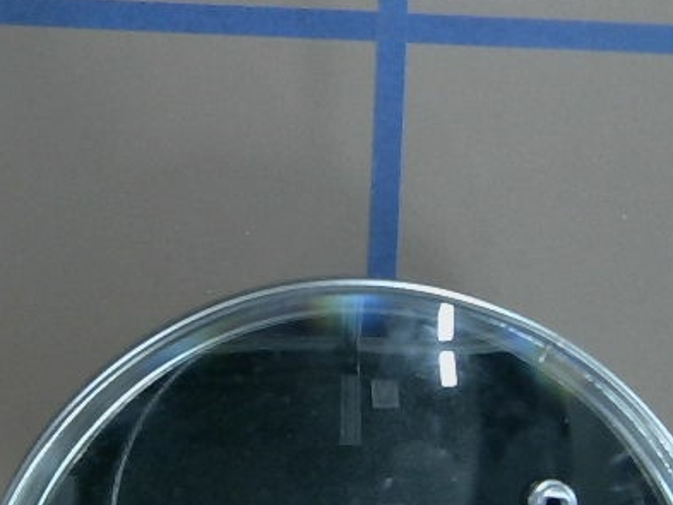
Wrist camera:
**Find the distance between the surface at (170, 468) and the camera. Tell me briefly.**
I'd estimate 211 millimetres.

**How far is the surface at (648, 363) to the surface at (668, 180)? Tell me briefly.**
About 63 millimetres, straight-line.

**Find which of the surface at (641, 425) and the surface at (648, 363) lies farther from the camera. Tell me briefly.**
That's the surface at (648, 363).

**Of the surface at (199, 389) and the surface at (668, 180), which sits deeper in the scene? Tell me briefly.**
The surface at (668, 180) is further.

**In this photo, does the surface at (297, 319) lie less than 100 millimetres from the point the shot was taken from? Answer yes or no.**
no

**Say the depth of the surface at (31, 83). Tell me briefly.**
It's roughly 264 millimetres from the lens.

